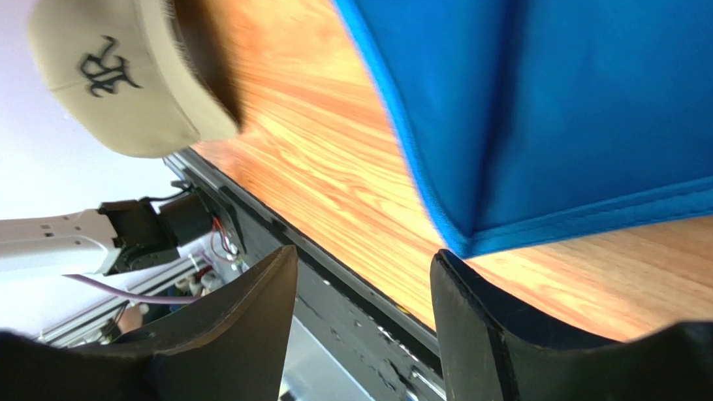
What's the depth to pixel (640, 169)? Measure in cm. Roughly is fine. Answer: roughly 10 centimetres
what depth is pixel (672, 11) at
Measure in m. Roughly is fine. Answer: roughly 0.09 metres
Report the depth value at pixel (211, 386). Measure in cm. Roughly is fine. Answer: roughly 7 centimetres
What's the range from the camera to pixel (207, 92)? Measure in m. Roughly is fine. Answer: roughly 0.30 metres
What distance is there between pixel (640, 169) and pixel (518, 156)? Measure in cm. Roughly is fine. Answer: roughly 4 centimetres
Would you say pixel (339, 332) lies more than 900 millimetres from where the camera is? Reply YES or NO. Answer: NO
